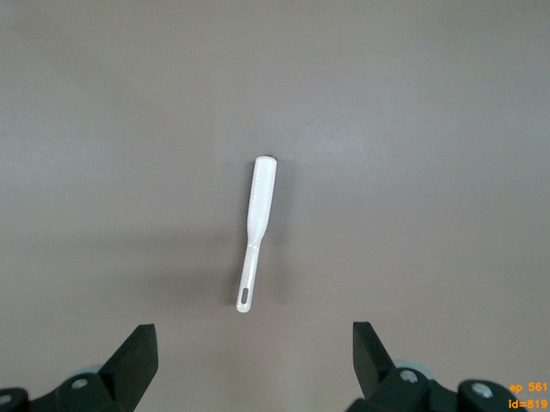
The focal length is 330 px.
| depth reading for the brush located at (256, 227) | 60.0 cm |
